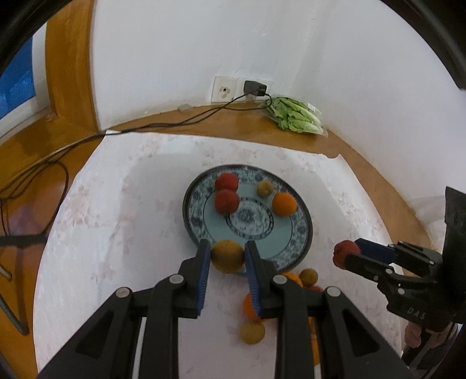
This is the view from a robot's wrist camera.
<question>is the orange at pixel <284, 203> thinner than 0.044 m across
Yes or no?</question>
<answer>yes</answer>
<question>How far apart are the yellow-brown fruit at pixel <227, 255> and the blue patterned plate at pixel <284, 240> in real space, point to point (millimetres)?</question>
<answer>128 mm</answer>
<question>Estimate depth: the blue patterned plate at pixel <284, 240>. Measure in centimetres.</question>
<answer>22.1 cm</answer>
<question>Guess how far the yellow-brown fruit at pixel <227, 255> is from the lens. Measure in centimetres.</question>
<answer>11.9 cm</answer>
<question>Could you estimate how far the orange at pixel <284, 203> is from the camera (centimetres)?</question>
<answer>23.1 cm</answer>
